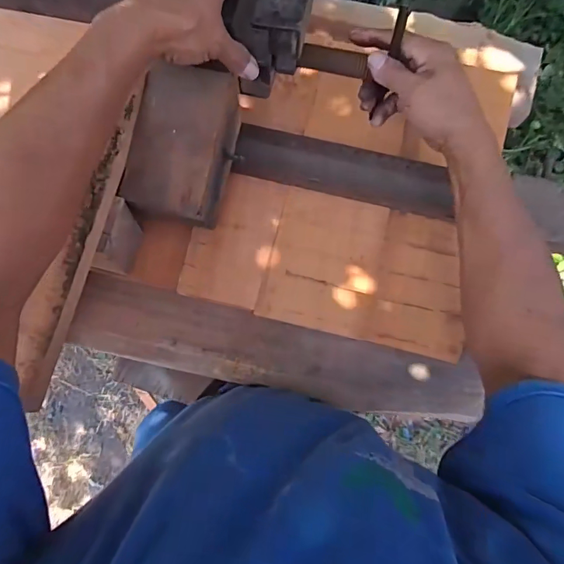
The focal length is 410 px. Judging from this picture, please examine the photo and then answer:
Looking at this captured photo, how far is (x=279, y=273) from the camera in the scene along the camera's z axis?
498 mm

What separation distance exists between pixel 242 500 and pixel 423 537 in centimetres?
10.4

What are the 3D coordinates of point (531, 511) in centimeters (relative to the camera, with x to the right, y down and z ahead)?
(14.5, 13.4, 25.6)

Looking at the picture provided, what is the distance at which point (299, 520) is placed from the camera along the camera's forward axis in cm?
23.8

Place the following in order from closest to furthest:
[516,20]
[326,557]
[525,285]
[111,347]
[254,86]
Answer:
1. [326,557]
2. [525,285]
3. [254,86]
4. [111,347]
5. [516,20]

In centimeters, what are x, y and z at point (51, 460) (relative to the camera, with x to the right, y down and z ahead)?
(-85.0, 65.5, 149.1)

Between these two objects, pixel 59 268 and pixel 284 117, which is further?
pixel 284 117

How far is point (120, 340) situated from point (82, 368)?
45.21 inches

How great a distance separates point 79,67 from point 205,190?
143 millimetres

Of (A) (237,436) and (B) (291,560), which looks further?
(A) (237,436)

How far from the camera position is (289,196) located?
50.7 cm

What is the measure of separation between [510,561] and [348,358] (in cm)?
28.4

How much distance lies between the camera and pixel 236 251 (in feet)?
1.656

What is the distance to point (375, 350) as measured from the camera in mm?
503

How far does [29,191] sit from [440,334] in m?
0.445

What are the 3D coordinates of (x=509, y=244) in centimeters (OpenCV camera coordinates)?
(20.3, -3.4, 38.2)

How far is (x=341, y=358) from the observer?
19.84 inches

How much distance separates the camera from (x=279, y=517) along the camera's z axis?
0.792ft

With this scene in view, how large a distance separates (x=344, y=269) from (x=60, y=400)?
1.404m

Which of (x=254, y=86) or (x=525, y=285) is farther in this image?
(x=254, y=86)

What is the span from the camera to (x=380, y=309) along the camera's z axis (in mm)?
499

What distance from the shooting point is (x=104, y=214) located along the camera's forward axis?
35.9 cm

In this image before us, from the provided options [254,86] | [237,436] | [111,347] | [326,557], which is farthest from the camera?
[111,347]
